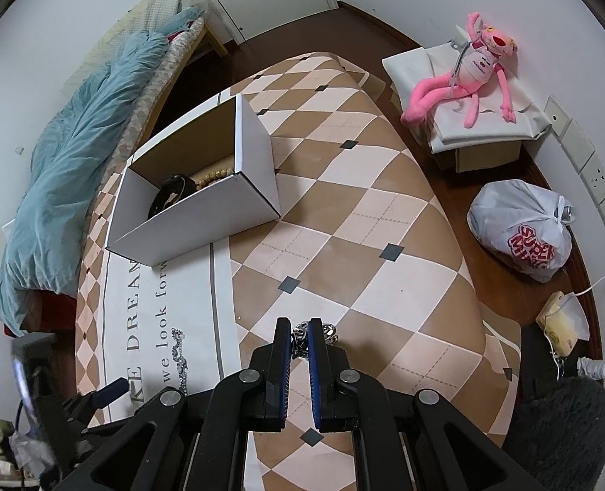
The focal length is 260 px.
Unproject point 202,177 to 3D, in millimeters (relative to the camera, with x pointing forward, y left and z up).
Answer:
(289, 121, 84)

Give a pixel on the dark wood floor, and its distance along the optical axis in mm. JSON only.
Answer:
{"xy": [446, 178], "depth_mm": 625}

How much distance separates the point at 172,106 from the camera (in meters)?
1.508

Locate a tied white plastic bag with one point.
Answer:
(522, 229)

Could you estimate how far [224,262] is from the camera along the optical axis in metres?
0.231

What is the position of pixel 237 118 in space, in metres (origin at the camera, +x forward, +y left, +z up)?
(0.196, 0.055, 0.110)

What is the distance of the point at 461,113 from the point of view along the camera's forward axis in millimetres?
480

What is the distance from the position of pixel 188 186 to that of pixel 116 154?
1.600 feet

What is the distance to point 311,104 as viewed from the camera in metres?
0.277

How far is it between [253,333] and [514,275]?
62.7 cm

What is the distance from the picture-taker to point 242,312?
0.205 meters

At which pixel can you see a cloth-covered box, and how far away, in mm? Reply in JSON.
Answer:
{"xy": [466, 142], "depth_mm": 456}

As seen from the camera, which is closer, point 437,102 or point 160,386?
point 160,386

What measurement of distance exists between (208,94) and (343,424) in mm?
1773

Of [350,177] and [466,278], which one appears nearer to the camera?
[466,278]

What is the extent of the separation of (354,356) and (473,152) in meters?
0.577

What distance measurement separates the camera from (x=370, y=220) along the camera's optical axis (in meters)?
0.195

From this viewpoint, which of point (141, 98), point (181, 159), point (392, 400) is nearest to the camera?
point (392, 400)

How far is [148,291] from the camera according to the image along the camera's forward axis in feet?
0.843

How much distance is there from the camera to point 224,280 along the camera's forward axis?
22.3 cm
